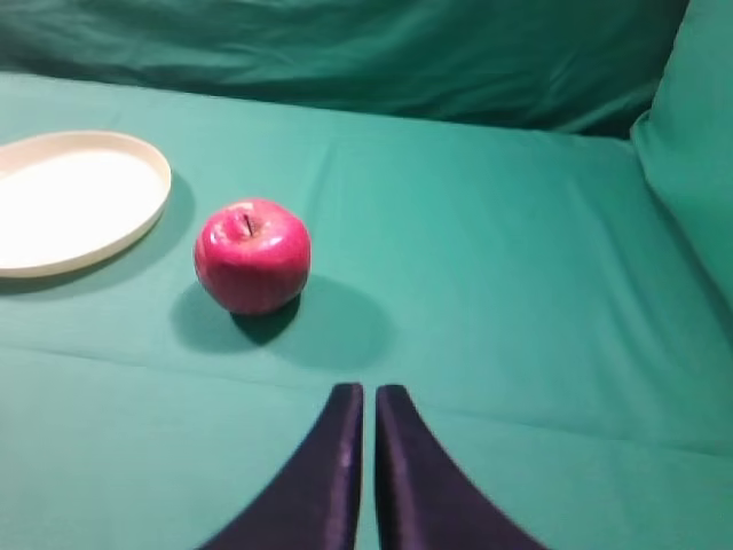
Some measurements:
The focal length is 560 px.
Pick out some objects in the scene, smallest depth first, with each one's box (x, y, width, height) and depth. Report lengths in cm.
- red apple: [194, 198, 116, 117], 35.9 cm
- cream plate: [0, 131, 171, 146], 49.1 cm

